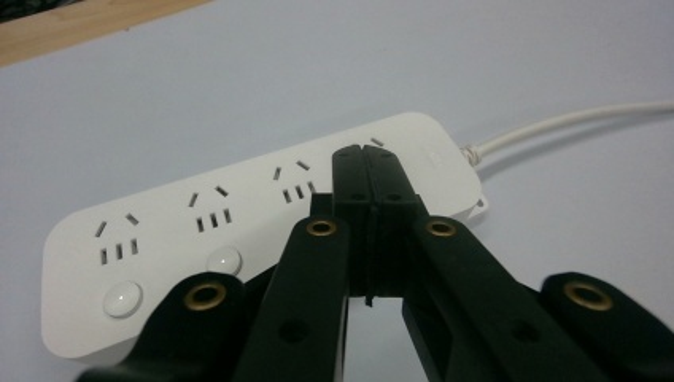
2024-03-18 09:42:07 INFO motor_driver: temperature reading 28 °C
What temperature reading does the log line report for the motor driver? The log line reports a temperature reading of 28 °C.
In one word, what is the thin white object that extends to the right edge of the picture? Cable
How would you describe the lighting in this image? The lighting is soft and somewhat dim.
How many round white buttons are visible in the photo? Two round white buttons are visible.
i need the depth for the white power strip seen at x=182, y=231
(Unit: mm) 156
